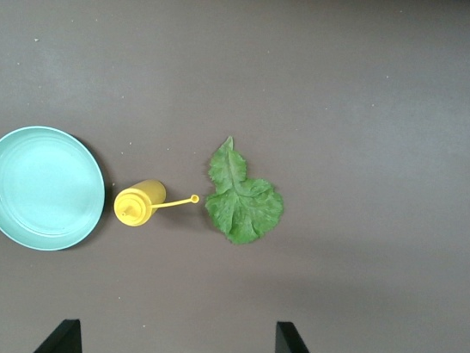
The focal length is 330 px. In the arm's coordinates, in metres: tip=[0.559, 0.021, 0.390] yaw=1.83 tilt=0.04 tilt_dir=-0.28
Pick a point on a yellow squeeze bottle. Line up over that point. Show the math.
Yellow squeeze bottle: at (138, 201)
Where the gripper would land: (199, 208)
Gap right in the picture ≈ -0.068 m
Gap up in the picture ≈ 0.032 m
Picture right, in the arm's axes = (cos(yaw), sin(yaw)) = (cos(1.83), sin(1.83)) = (-0.256, 0.967)
Picture up, in the arm's axes = (-sin(yaw), cos(yaw)) = (-0.967, -0.256)
Move = gap right × picture right + gap up × picture up = -0.068 × (-0.256, 0.967) + 0.032 × (-0.967, -0.256) = (-0.014, -0.074) m
Goal = tip + move = (0.559, 0.021) + (-0.014, -0.074) = (0.545, -0.053) m
Length of the move = √((-0.014)² + (-0.074)²) = 0.075 m
Lined up to begin with (within 0.02 m)? 0.075 ≥ 0.02, so no
